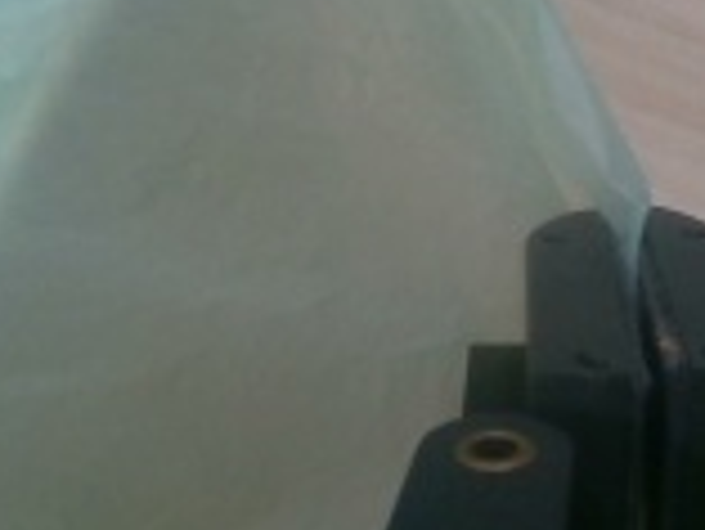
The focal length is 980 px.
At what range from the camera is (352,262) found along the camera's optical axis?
0.231 m

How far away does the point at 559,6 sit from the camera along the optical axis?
9.12 inches

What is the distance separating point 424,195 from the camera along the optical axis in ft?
0.766

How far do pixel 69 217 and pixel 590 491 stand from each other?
0.612ft

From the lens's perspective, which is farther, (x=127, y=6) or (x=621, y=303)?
(x=127, y=6)

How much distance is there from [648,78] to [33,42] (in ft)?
0.492

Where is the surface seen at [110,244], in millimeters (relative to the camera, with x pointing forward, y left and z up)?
(239, 54, 5)

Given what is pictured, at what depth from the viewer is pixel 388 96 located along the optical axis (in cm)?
24.4

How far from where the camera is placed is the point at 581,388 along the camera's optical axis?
0.077 m

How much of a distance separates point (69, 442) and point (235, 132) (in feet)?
0.260

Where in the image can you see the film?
(24,235)

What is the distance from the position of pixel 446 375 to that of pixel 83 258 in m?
0.088

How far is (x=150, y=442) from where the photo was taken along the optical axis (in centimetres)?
22.6

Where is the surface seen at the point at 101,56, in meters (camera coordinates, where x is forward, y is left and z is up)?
(0.249, 0.059, 0.051)

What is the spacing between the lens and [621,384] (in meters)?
0.077

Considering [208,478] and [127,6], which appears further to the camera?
[127,6]

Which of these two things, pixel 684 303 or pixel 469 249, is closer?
pixel 684 303

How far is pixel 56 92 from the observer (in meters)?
0.248
